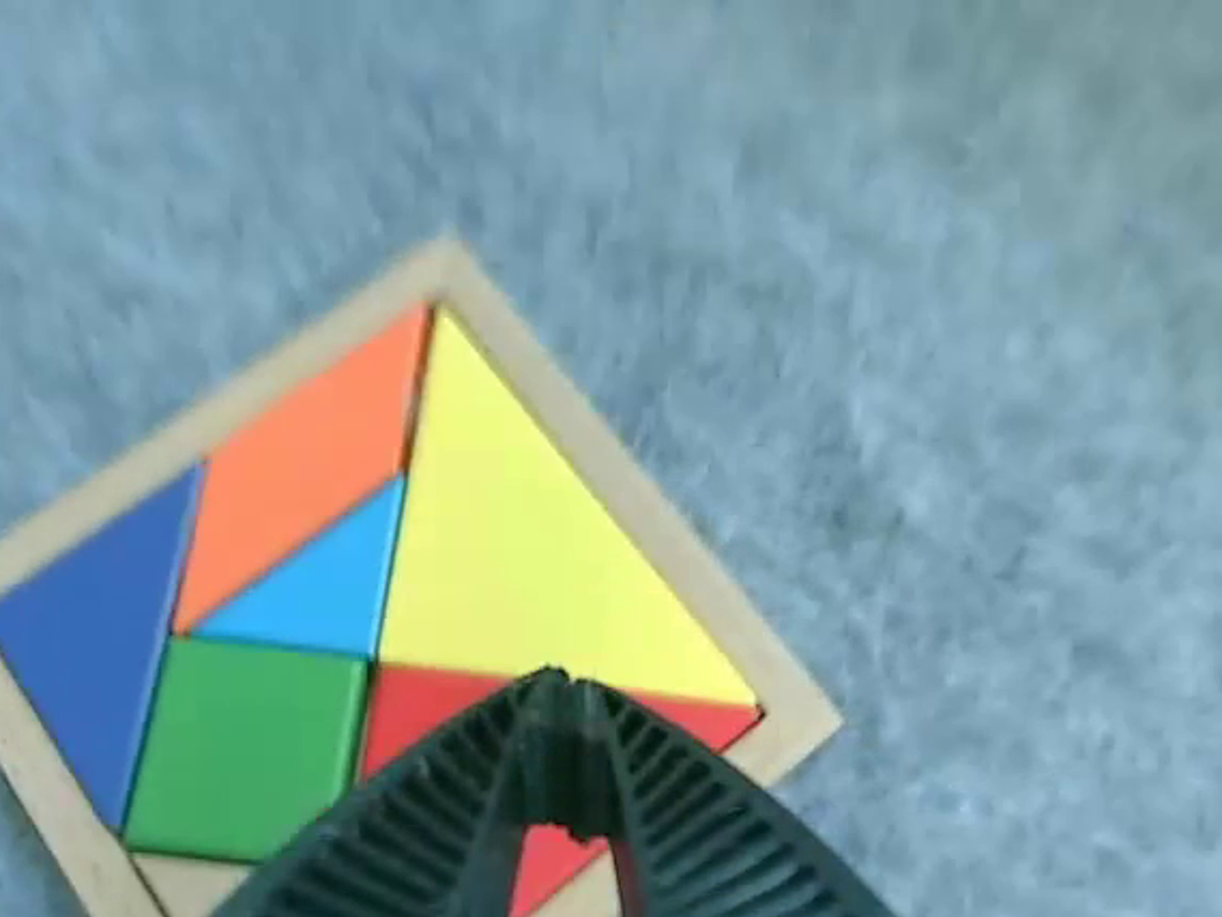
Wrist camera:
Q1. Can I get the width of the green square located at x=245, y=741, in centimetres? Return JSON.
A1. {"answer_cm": 3.6}

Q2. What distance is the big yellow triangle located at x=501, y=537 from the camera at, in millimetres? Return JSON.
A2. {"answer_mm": 176}

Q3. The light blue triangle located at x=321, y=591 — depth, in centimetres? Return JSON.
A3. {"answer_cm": 17.3}

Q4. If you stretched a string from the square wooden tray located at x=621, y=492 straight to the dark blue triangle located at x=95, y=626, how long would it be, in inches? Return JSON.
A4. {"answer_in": 3.8}

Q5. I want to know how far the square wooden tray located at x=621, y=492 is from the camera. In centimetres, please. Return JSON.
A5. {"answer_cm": 17.9}

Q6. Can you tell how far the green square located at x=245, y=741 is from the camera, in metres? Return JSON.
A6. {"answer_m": 0.166}

